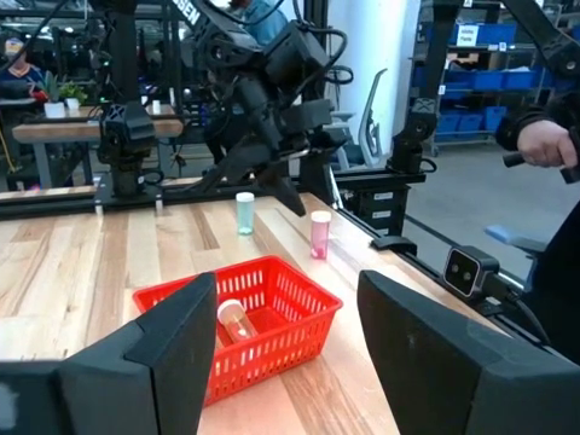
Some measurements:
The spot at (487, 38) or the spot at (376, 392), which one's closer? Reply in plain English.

The spot at (376, 392) sits closer.

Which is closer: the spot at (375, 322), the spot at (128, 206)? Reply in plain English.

The spot at (375, 322) is nearer.

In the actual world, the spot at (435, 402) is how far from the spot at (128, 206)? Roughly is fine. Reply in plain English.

Looks like 70 cm.

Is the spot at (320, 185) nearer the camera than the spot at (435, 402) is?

No.

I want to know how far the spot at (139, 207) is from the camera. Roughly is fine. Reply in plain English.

71 cm.

